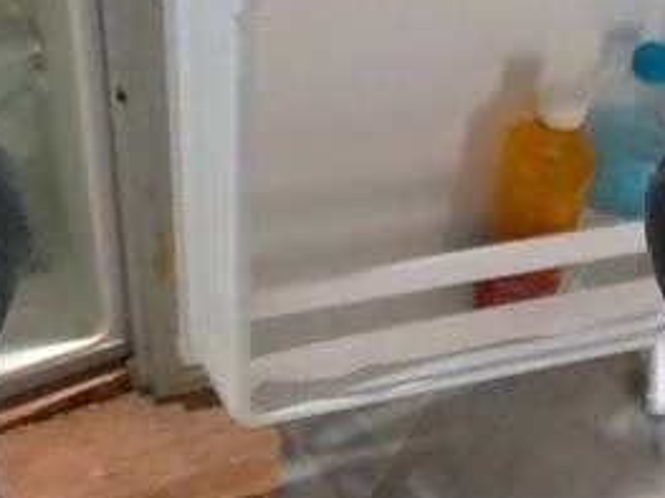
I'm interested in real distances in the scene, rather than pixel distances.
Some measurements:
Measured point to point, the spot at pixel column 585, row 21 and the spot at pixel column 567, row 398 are 517 millimeters apart.
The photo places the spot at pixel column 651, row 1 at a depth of 671 millimeters.
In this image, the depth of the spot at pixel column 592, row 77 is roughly 695 millimeters.
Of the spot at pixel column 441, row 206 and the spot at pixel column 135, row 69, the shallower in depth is the spot at pixel column 135, row 69.
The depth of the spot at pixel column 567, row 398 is 1084 millimeters.
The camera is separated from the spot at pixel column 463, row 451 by 1030 millimeters.
